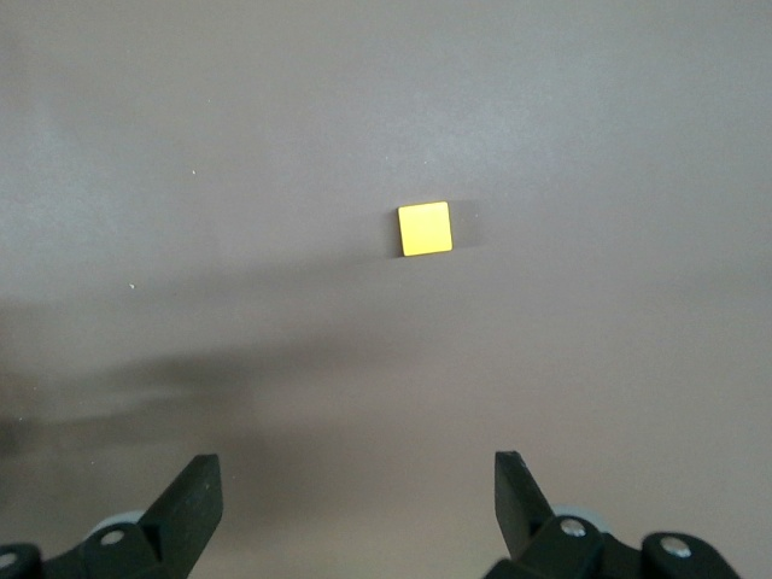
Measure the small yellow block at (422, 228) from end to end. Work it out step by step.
Actual size ≈ 5.5 cm
Endpoints: (400, 232), (450, 225)
Size in the image = sqrt((450 - 400)^2 + (232 - 225)^2) = 50 px
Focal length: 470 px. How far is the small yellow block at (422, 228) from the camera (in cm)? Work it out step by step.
Distance = focal length * actual size / size in the image = 470 * 5.5 / 50 = 51.7 cm
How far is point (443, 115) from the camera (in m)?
0.500
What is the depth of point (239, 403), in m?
0.571
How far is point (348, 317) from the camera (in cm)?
54.7
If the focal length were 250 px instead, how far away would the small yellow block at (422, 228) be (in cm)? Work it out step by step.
Distance = focal length * actual size / size in the image = 250 * 5.5 / 50 = 27.5 cm
